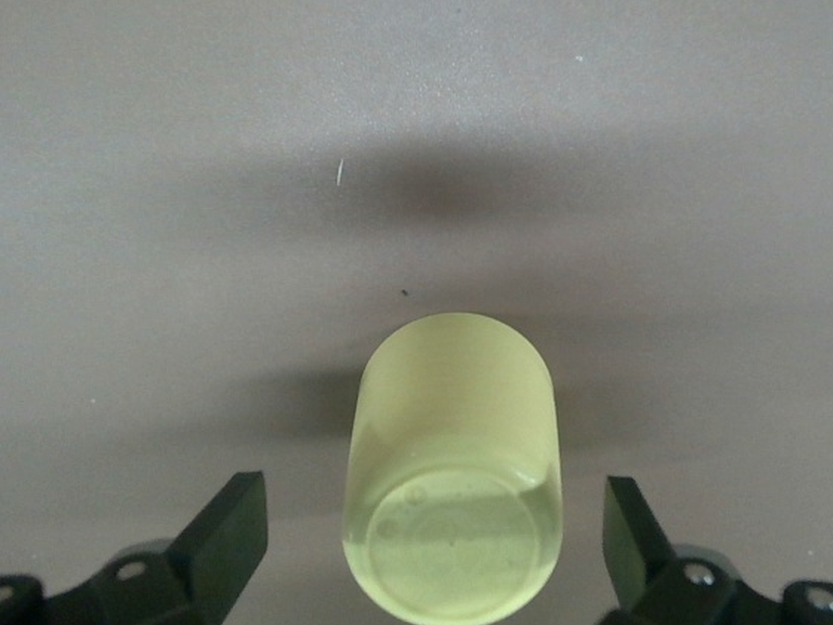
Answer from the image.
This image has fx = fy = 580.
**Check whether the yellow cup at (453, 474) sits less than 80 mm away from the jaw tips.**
yes

